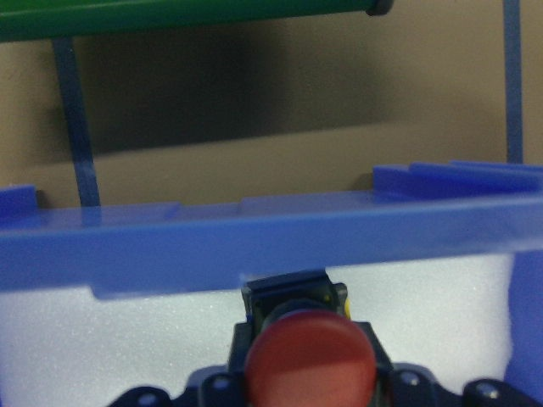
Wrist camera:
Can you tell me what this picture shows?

A close view from above of a blue plastic bin with a white bottom, with a round red object on a black mechanism in front of it and a green object near the top edge on a tan surface.

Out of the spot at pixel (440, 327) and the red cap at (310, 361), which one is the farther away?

spot at pixel (440, 327)

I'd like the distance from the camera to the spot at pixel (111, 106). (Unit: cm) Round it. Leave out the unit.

20

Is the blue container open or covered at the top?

Open at the top

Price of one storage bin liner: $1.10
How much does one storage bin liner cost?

One storage bin liner costs $1.10.

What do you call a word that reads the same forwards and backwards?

It is called a palindrome.

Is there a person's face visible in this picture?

No, there is no face in view.

